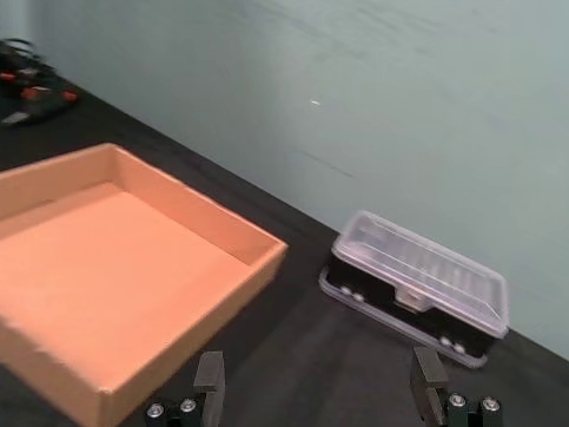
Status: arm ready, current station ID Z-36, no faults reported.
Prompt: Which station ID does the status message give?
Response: The station ID is Z-36.

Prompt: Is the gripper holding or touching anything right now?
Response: No, the gripper's fingers are apart and there is nothing between them.

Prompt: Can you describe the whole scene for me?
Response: An open, empty cardboard box sits on the left of a black surface, and a clear plastic case with a dark middle section sits on the right, near a pale blue-grey wall. Some dark items with red or orange parts are in the upper left corner, and two gripper fingers show at the bottom edge.

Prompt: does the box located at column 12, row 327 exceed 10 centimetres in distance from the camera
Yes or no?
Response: Yes.

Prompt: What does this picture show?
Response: It shows a gripper's view of a black surface with an open cardboard box and a closed clear plastic case next to a plain wall.

